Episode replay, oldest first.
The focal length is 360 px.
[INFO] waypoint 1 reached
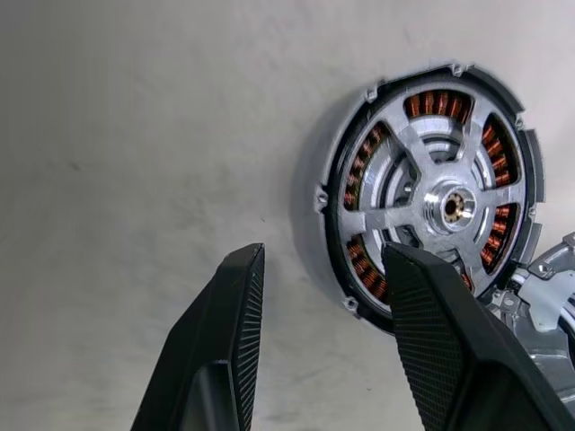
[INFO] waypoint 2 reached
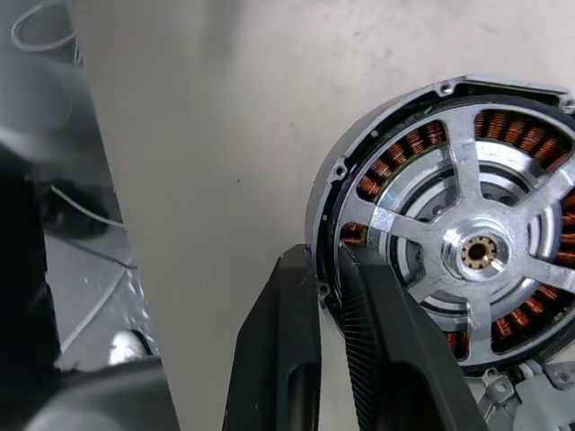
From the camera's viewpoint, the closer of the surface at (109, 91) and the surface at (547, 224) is the surface at (547, 224).
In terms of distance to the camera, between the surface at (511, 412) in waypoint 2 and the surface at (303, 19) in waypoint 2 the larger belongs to the surface at (303, 19) in waypoint 2.
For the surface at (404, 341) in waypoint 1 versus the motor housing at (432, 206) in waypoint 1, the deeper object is the motor housing at (432, 206) in waypoint 1.
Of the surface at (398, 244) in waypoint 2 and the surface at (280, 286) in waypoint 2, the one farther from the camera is the surface at (398, 244) in waypoint 2.
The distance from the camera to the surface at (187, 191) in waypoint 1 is 113mm.
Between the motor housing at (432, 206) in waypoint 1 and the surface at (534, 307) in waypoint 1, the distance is 53mm.
